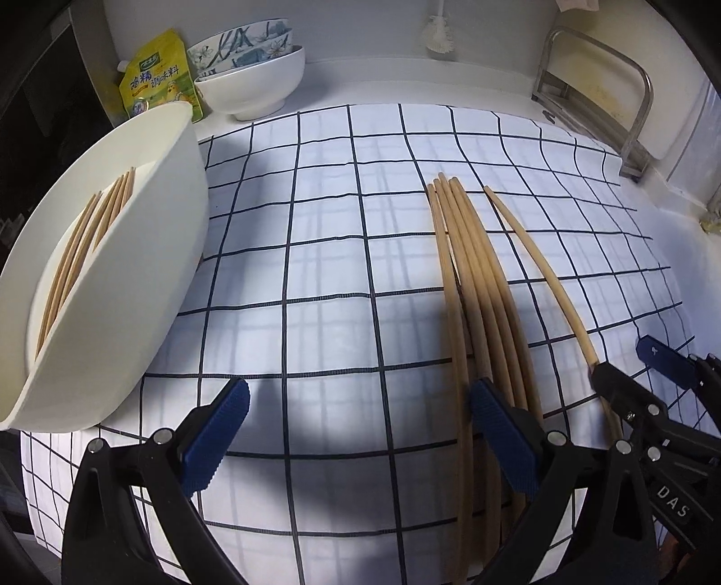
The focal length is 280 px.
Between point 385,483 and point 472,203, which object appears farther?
point 472,203

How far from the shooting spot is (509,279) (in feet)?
0.473

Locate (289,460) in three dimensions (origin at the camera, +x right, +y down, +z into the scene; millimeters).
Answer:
(-32, 71, 106)

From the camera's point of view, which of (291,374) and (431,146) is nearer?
(291,374)

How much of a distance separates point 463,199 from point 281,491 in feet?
0.663

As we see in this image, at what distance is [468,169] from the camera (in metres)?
0.191

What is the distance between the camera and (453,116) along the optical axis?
20.0 centimetres

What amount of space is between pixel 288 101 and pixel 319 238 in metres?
0.261

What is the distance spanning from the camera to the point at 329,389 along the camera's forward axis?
0.121m

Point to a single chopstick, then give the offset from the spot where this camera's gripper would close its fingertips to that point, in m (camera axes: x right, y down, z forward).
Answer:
[554, 283], offset (0.121, -0.047, 0.011)

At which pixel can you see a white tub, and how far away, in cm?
[148, 278], 9.8 cm

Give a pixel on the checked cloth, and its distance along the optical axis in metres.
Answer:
[315, 251], 0.157 metres

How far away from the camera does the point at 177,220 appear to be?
0.111 meters

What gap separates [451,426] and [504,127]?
0.843ft

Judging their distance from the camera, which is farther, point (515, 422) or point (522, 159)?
point (522, 159)

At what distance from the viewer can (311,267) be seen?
0.152 m

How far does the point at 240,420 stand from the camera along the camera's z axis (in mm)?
98

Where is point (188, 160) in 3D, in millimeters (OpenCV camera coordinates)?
(-93, -77, 114)

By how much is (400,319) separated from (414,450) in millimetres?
64

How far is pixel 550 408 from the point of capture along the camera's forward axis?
0.109m
